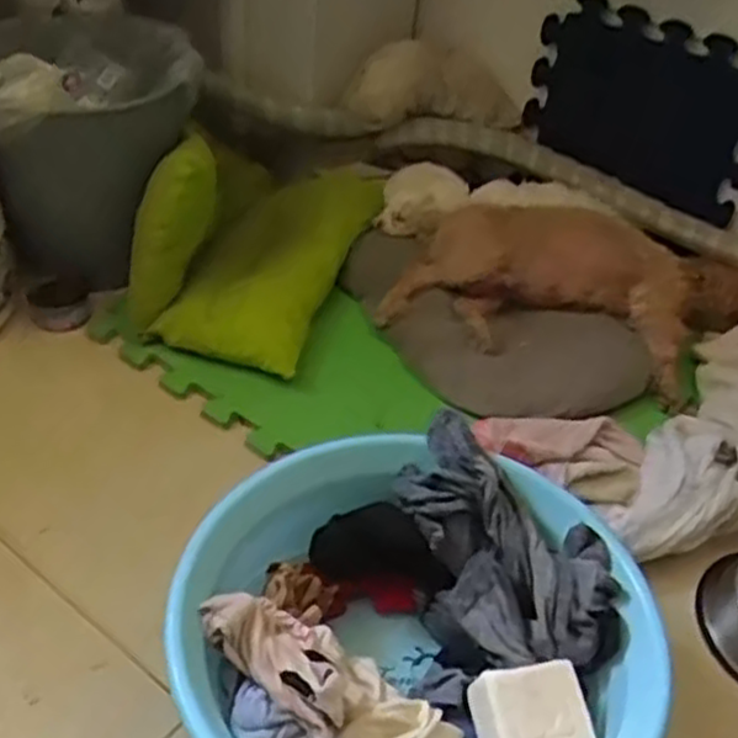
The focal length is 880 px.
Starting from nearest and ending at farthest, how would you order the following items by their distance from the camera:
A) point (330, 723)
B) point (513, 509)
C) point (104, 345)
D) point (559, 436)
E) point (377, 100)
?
point (330, 723), point (513, 509), point (559, 436), point (104, 345), point (377, 100)

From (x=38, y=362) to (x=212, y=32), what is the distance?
50.1 cm

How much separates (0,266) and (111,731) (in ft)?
1.811

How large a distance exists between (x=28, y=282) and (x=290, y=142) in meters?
0.391

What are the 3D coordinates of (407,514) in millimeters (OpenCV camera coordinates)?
(31, 120, 720)

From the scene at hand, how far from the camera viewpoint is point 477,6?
118.7 cm

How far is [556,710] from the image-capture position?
0.610m

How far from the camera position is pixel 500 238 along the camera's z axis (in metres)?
1.038

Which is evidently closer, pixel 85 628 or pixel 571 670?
pixel 571 670

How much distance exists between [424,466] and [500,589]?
12.0cm

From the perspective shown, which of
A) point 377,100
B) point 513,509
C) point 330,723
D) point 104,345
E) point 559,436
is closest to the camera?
point 330,723

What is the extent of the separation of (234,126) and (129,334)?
39.4cm

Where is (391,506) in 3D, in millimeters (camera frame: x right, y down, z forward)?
(18, 114, 723)

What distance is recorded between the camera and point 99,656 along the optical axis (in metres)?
0.703

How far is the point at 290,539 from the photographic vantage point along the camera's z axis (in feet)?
2.390

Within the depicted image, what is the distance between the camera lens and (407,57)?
1.137 meters

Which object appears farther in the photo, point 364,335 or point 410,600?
point 364,335

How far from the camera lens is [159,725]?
668mm

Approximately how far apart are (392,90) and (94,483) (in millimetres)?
634

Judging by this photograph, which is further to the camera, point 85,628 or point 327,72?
point 327,72

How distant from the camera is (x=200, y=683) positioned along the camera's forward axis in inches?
22.59

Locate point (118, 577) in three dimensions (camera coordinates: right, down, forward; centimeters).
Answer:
(-22.4, 18.6, 77.7)

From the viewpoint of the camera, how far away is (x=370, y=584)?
76.0cm
